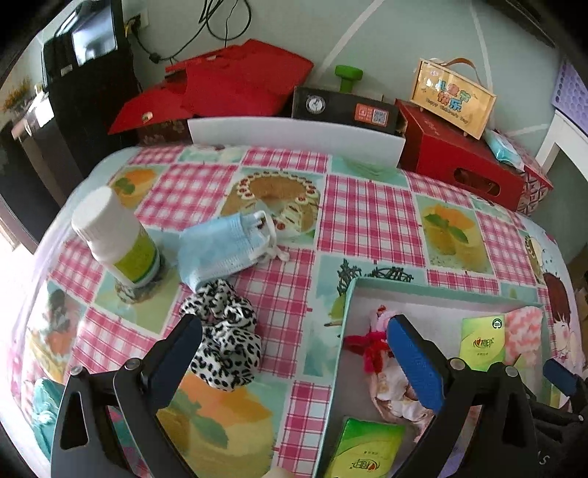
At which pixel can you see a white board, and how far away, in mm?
(294,138), 348 mm

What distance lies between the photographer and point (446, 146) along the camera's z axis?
32.6cm

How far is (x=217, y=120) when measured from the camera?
347mm

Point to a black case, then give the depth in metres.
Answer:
[341,107], 0.304 metres

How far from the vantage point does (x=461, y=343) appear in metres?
0.15

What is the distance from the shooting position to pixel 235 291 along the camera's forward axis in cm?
20.0

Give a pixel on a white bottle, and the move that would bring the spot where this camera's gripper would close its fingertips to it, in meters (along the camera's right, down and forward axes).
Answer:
(114, 234), offset (-0.147, -0.050, 0.011)

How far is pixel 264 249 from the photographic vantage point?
0.666 feet

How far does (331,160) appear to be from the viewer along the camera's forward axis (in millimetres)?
307

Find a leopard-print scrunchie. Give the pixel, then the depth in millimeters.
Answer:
(224, 338), 139 millimeters

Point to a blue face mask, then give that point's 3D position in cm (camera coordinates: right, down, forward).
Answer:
[224, 247], at (-6.3, -0.5, 19.9)

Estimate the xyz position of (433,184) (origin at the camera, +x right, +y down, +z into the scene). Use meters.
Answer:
(0.220, -0.108, 0.294)

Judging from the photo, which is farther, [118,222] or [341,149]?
[341,149]

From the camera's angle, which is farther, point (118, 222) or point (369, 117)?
point (369, 117)

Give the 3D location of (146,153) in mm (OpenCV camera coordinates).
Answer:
(-283, -192, 336)

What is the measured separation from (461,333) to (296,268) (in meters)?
0.17

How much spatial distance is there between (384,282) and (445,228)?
0.15m

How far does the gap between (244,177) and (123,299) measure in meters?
0.21

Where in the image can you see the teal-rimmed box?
(352,293)

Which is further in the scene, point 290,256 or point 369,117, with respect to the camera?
point 369,117

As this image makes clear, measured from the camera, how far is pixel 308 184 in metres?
0.28

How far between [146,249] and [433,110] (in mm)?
616

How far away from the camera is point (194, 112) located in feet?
1.15
